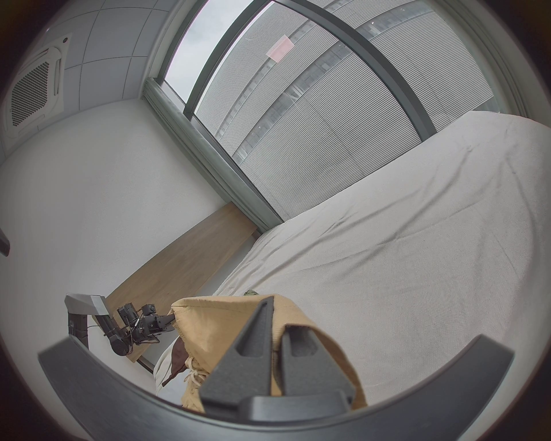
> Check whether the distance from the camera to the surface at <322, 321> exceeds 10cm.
yes
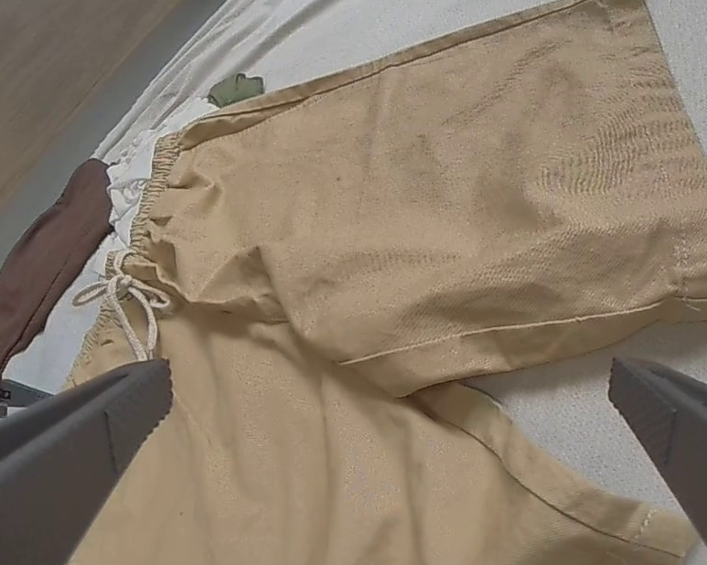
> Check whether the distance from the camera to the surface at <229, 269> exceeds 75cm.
no
